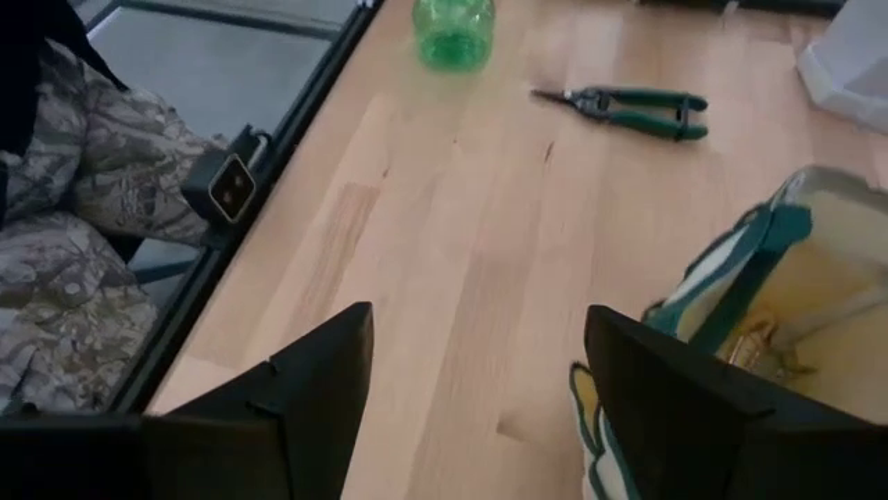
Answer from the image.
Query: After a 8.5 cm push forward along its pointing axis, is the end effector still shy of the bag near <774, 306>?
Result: yes
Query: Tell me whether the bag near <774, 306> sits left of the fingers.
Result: no
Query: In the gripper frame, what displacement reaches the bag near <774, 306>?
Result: right by 20.9 cm, then down by 8.4 cm, then forward by 16.7 cm
